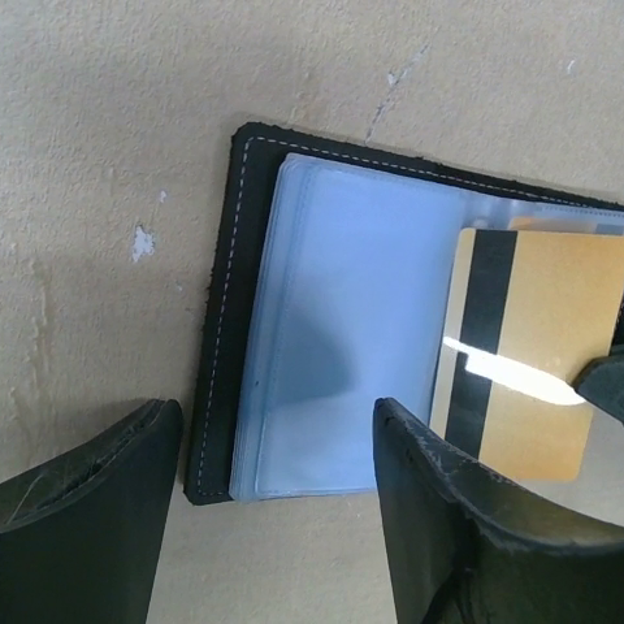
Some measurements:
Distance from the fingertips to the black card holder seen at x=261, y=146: 0.068 m.
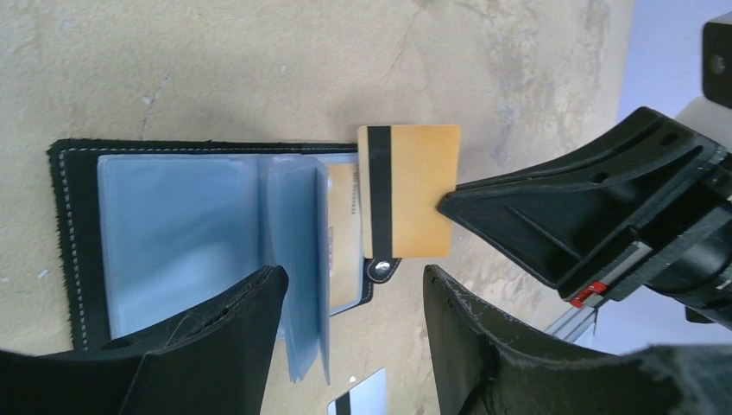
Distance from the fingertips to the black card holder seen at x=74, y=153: 0.110 m.
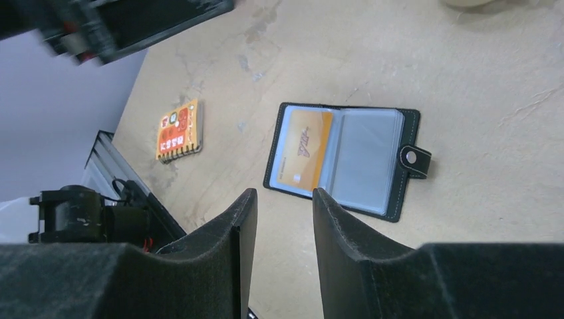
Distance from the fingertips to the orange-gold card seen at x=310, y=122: 0.179 m.
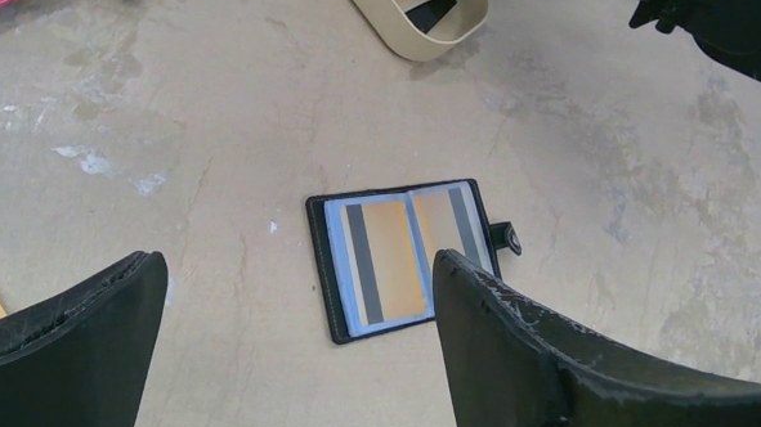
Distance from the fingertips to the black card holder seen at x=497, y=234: 0.340 m.
